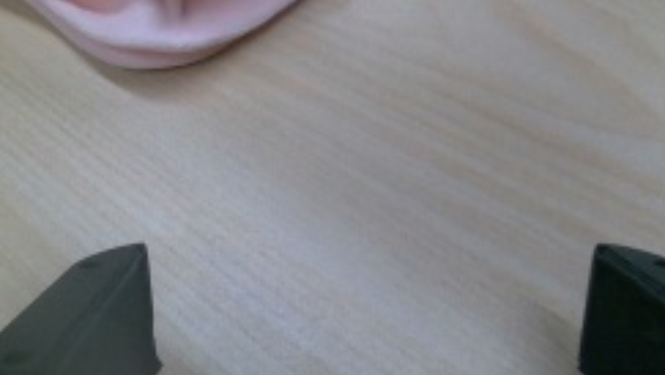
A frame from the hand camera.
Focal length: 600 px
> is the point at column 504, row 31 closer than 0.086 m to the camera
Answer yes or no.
no
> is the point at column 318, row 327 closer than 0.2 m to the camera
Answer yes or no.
yes
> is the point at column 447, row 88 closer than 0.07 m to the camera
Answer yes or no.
no
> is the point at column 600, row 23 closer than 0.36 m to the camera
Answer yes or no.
yes
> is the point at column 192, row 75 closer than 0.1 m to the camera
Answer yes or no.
no
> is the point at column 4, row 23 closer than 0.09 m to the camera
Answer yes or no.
no
